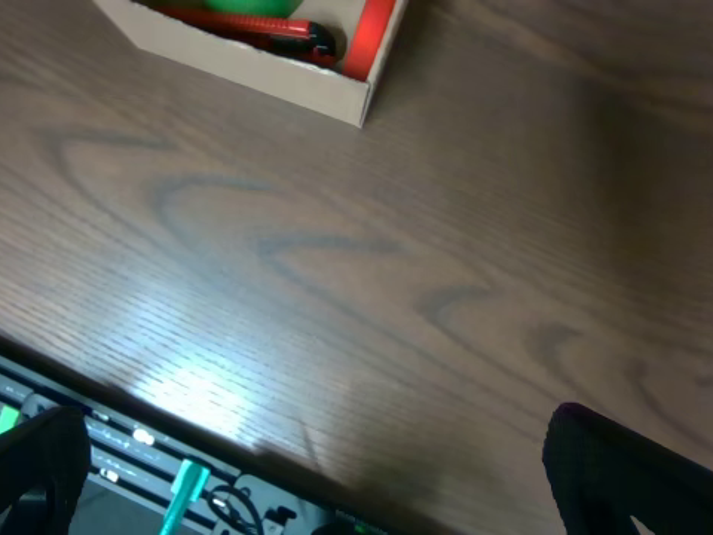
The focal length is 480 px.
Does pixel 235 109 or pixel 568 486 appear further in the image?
pixel 235 109

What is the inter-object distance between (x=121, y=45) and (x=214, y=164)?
0.121m

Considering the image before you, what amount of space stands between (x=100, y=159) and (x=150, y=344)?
15.4cm

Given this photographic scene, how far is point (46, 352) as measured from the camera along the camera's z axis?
1.218 feet

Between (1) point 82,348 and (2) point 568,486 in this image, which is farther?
(1) point 82,348

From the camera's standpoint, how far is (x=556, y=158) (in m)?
0.390

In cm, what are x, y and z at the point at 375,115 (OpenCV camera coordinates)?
(1.4, -12.0, 38.1)

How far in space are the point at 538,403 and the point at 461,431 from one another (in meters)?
0.065

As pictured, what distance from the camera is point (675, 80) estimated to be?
39.4 cm

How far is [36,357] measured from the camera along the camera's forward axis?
1.217 feet

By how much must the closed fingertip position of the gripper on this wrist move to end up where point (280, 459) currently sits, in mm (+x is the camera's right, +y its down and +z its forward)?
(-54, 121, 291)

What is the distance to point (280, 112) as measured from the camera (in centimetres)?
37.6

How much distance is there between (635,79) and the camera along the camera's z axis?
0.392 meters

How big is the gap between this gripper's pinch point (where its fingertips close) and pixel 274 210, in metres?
0.300

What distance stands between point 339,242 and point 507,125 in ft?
0.525

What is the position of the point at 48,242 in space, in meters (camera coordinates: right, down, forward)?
(-0.250, -0.020, 0.368)

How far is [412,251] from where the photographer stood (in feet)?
1.266

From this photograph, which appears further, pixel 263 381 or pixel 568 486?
pixel 263 381

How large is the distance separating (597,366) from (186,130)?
376mm

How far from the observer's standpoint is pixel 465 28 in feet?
1.257

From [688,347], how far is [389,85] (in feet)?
1.024

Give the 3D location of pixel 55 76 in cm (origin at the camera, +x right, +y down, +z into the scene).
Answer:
(-24.2, -15.4, 36.4)

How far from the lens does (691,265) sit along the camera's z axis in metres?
0.399

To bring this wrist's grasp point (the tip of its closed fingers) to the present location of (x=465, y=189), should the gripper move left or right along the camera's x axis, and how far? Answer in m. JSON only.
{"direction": "right", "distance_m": 0.093}

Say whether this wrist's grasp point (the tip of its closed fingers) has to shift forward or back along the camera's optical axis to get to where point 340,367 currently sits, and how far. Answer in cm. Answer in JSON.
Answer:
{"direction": "forward", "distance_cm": 29.1}
